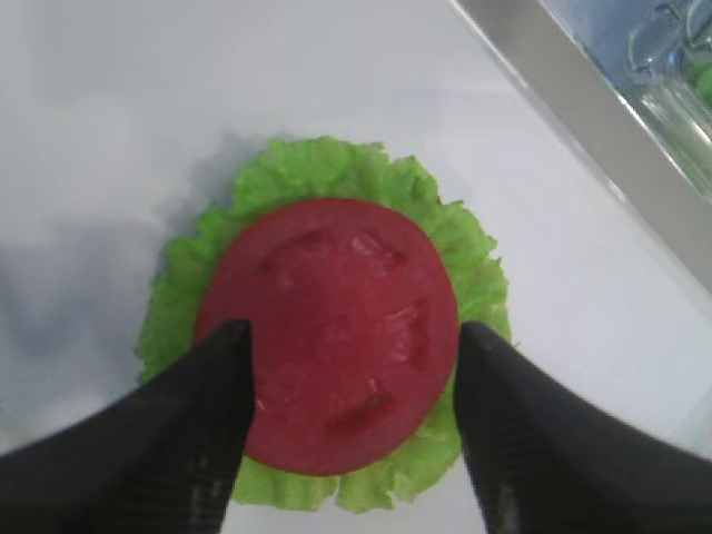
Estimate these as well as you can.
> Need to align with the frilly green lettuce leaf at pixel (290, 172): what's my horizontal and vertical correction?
left: 0.020 metres / up: 0.029 metres
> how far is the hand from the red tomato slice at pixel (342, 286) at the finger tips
0.041 metres
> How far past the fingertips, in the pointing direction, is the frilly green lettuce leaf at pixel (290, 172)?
0.058 metres
